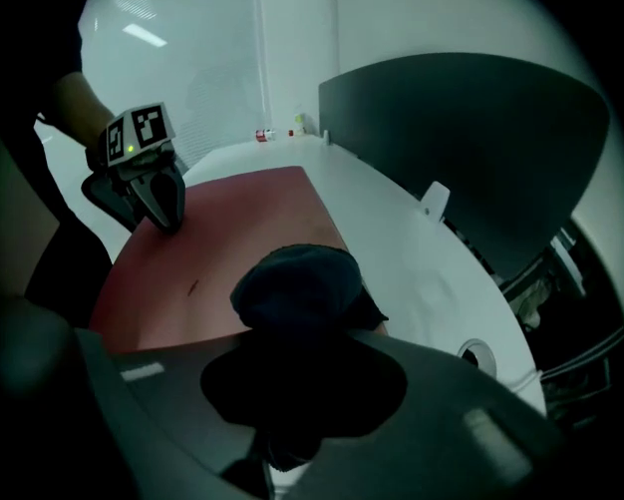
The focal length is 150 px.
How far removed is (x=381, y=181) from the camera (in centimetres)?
30.4

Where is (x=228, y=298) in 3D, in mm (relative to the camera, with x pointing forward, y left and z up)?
(130, 80, -47)

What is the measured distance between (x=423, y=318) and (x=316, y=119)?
3.214 feet

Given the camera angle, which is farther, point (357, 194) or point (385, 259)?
point (357, 194)

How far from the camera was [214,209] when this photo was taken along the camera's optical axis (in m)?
0.240

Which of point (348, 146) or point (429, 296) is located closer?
point (429, 296)

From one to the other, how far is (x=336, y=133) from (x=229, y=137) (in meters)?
0.620

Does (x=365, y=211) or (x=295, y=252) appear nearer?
(x=295, y=252)

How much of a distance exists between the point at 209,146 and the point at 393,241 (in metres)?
1.035

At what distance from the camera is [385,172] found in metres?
0.313

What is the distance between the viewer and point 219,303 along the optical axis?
126 millimetres

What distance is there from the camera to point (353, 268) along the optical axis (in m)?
0.100

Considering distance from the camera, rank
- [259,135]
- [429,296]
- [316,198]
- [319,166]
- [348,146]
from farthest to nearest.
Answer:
[259,135]
[348,146]
[319,166]
[316,198]
[429,296]

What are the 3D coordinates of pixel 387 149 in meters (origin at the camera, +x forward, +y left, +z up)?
(0.276, -0.165, 0.220)

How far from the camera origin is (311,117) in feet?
2.221

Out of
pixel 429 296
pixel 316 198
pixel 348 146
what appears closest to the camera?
pixel 429 296

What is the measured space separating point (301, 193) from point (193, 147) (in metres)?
0.929

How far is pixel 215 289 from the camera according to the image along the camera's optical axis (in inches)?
5.35

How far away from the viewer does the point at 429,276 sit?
144 millimetres

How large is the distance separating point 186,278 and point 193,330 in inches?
2.59

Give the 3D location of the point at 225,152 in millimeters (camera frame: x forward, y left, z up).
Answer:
(588, 410, 469)

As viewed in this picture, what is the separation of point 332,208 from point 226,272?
17.4 cm

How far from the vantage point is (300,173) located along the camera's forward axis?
330 mm
